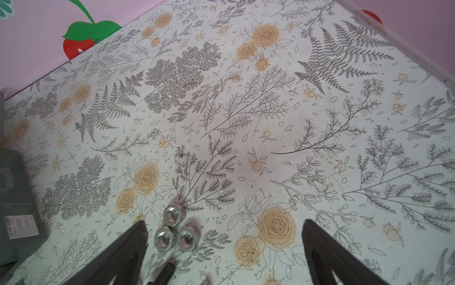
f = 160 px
The end effector points straight at the floral table cover at (253, 111) after shifting 40 mm right and 20 mm up.
Moving straight along its axis, the tool tip reaches the level of the silver nut at (188, 238) after 59 mm.
Laterally, the silver nut at (188, 238) lies away from the gripper tips by 44 mm left.
In the tool frame, the up-or-down offset from the tool line to the silver nut at (188, 238) is 96 mm down.
The remaining forward travel before the fingers are even with the floral table cover at (253, 111) is 160 mm.
